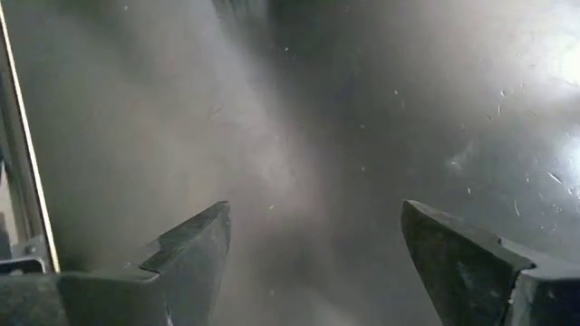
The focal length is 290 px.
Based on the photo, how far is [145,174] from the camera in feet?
0.827

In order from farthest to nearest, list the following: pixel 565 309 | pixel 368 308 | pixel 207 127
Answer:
pixel 207 127
pixel 368 308
pixel 565 309

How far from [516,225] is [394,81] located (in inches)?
6.34

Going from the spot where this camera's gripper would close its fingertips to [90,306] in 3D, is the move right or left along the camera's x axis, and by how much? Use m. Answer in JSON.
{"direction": "left", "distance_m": 0.039}

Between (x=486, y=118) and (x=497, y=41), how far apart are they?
8.2 centimetres

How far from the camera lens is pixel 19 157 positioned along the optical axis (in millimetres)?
255

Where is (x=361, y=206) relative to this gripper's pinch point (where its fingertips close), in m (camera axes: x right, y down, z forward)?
(0.044, 0.018, 0.138)

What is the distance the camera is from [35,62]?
0.275 meters

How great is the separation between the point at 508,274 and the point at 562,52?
12.97 inches

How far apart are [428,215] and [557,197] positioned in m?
0.243

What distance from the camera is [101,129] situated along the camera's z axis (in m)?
0.261

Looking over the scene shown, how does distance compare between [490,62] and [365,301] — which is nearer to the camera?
[365,301]

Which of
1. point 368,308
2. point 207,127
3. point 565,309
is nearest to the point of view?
point 565,309

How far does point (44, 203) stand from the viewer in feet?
0.810

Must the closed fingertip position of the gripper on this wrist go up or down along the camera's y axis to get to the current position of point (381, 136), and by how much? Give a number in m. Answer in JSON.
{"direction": "up", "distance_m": 0.043}

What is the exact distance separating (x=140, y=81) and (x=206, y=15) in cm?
9.0

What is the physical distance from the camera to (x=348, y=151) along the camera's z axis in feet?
0.844

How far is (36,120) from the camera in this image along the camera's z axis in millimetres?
262

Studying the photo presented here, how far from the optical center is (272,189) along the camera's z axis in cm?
25.0

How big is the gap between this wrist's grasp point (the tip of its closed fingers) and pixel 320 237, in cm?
13.9

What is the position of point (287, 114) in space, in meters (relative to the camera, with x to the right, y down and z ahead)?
(-0.007, -0.044, 0.265)

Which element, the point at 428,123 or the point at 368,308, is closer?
the point at 368,308

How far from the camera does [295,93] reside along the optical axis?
269 mm

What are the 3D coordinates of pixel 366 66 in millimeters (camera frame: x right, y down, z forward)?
(66, -91, 275)

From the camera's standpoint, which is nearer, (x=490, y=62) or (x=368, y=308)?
(x=368, y=308)

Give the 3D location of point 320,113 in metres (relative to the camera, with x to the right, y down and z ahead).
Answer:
(0.022, -0.045, 0.265)

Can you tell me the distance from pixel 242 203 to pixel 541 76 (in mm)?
300
